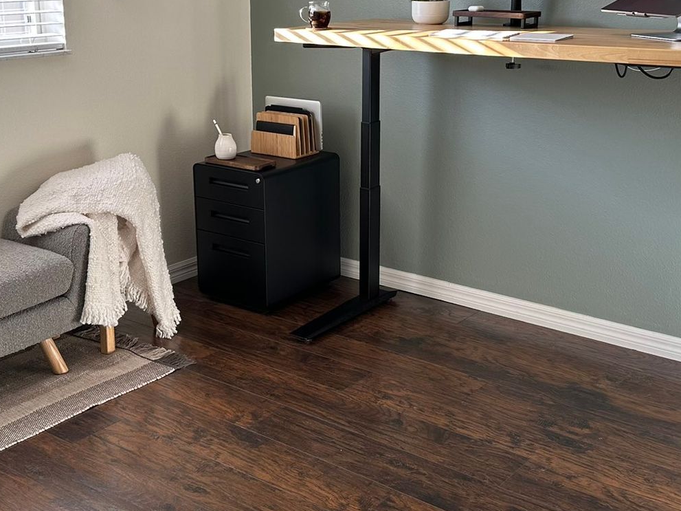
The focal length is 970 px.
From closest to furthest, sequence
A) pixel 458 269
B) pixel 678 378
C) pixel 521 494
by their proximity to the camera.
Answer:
pixel 521 494 → pixel 678 378 → pixel 458 269

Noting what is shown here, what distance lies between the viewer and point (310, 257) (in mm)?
4040

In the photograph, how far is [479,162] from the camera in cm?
379

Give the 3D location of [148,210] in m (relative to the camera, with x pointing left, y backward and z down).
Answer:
(0.69, -3.48, -0.16)

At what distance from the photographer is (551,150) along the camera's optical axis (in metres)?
3.58

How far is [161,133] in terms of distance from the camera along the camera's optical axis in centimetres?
409

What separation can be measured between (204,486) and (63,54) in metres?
1.81

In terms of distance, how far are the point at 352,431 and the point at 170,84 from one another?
72.4 inches

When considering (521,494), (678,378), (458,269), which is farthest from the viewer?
(458,269)

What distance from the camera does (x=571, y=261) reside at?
11.9 feet

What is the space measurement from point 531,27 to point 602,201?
677 mm

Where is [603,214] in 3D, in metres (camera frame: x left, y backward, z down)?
(-0.95, -3.51, -0.15)

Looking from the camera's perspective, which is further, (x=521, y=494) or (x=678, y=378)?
(x=678, y=378)

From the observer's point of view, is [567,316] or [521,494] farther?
[567,316]

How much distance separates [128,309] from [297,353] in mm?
846

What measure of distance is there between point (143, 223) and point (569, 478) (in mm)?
1690

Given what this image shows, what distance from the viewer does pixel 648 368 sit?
3386mm

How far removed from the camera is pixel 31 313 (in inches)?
124

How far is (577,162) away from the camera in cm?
353

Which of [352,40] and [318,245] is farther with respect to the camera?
[318,245]

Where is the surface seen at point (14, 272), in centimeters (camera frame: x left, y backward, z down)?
(104, -309, 5)

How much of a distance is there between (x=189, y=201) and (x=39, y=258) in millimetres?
1144

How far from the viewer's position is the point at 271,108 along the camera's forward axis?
4303 millimetres
